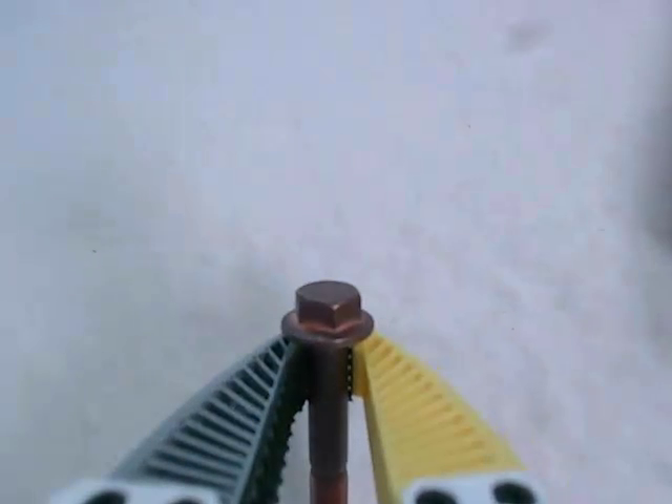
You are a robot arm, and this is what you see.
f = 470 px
The image puts the point at (329, 277) at a depth of 18 cm.
Relative to the camera, the point at (159, 19) sits at a depth of 23 cm.
The distance from the camera to the copper-coloured hex-head metal bolt near (327, 314) comes out to 12 cm.
The z-distance from the camera to the point at (21, 271) is 19 cm.
